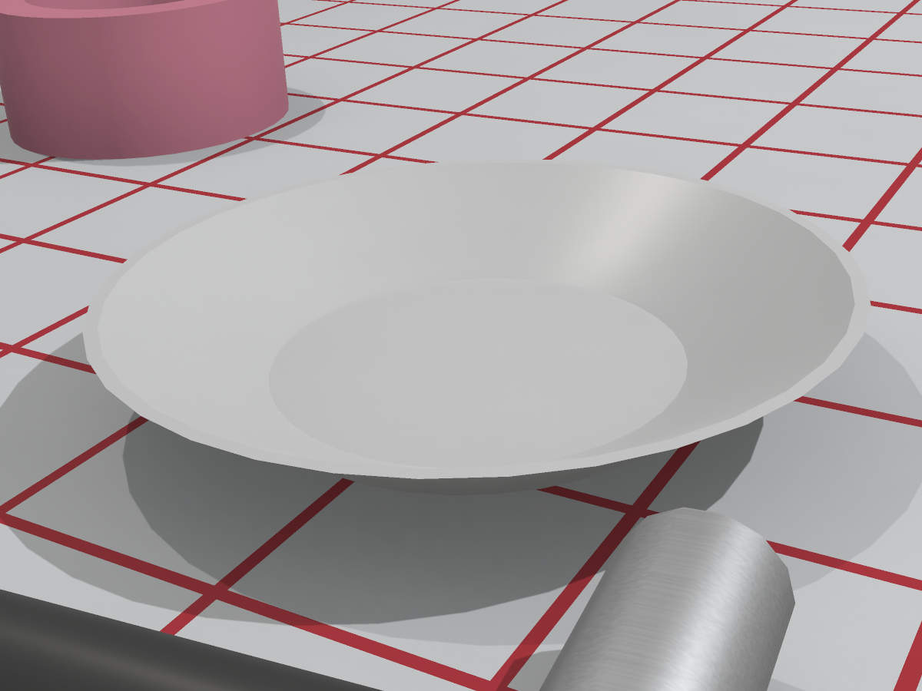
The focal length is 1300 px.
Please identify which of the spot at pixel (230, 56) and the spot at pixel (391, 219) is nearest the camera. spot at pixel (391, 219)
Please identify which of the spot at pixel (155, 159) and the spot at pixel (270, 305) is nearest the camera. spot at pixel (270, 305)
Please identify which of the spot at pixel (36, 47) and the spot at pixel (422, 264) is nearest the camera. spot at pixel (422, 264)
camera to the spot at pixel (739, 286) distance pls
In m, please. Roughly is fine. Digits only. 0.29
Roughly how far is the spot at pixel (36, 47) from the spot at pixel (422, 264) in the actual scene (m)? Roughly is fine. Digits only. 0.19
